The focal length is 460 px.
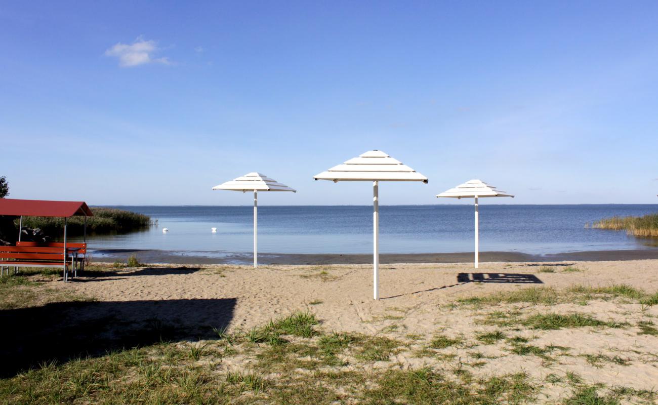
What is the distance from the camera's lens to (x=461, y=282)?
10.0 metres

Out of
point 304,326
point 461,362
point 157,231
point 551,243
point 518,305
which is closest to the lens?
point 461,362

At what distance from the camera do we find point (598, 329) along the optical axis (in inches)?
234

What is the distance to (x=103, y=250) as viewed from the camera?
804 inches

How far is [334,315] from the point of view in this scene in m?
7.00

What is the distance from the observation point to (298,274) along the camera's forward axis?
1155cm

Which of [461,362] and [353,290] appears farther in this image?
[353,290]

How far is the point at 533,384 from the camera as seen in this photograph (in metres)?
4.17

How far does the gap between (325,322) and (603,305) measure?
176 inches

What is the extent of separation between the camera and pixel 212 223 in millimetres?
54625

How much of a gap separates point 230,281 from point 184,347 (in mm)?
4906

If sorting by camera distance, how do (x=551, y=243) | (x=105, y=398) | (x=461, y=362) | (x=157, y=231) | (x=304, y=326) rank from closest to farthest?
(x=105, y=398), (x=461, y=362), (x=304, y=326), (x=551, y=243), (x=157, y=231)

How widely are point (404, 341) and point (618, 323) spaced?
10.0 ft

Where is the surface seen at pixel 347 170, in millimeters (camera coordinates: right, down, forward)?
(302, -511, 7344)

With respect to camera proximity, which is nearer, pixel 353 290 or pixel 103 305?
pixel 103 305

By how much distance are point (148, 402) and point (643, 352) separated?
5048 millimetres

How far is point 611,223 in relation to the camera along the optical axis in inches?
1390

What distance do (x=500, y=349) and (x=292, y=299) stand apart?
394cm

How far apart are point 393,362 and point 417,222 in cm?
5108

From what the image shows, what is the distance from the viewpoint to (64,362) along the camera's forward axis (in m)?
4.82

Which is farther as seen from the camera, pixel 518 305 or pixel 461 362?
pixel 518 305

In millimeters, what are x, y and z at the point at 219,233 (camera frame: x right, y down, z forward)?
(-8276, 2313, 34875)

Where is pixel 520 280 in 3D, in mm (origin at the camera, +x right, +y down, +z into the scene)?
(4285, 1738, 10328)
